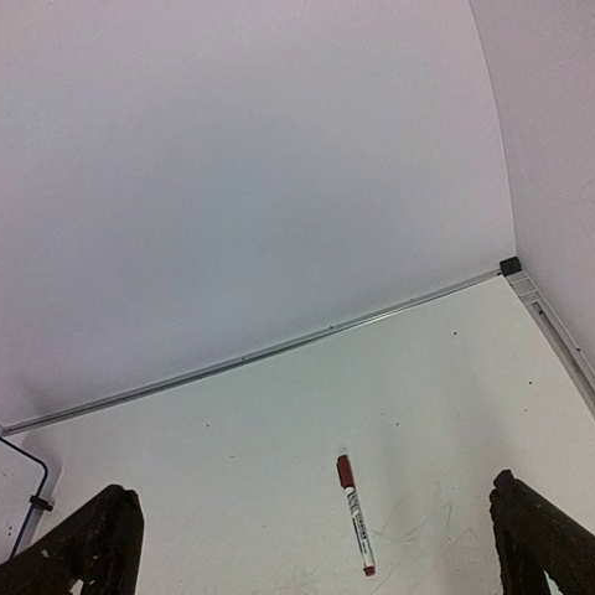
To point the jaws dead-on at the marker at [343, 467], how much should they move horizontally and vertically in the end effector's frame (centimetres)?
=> right 3.4 / down 27.8
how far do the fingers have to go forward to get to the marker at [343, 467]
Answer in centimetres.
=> 25.6
